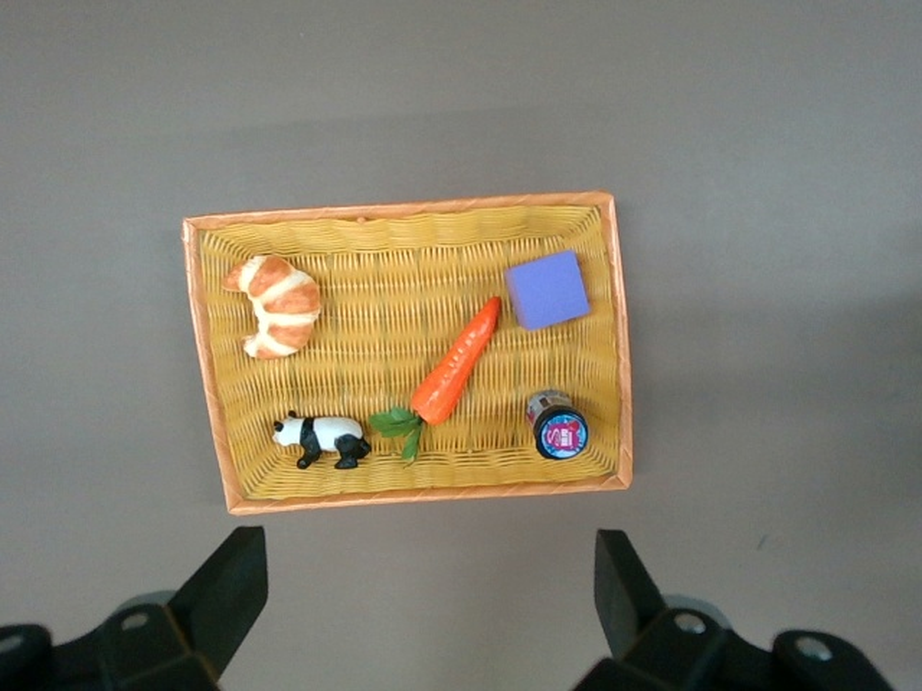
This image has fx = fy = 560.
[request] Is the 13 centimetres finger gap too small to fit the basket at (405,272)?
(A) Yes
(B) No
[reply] (A) Yes
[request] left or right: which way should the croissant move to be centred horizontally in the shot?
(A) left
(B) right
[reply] (B) right
